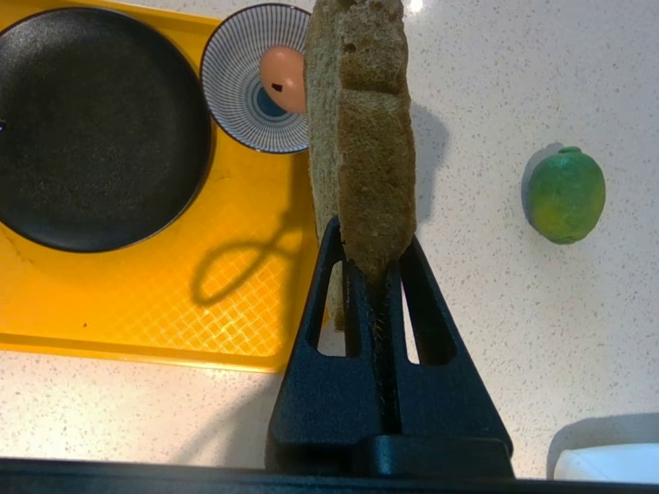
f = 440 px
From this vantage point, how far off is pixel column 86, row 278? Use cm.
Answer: About 38.0 centimeters.
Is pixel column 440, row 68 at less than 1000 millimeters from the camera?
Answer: Yep
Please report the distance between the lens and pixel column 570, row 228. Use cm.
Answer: 38.1 centimeters, roughly.
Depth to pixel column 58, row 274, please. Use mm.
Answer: Estimated at 377 millimeters.
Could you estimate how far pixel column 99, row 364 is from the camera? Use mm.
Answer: Pixel column 99, row 364 sits about 384 millimeters away.
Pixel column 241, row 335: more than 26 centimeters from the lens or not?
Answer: Yep
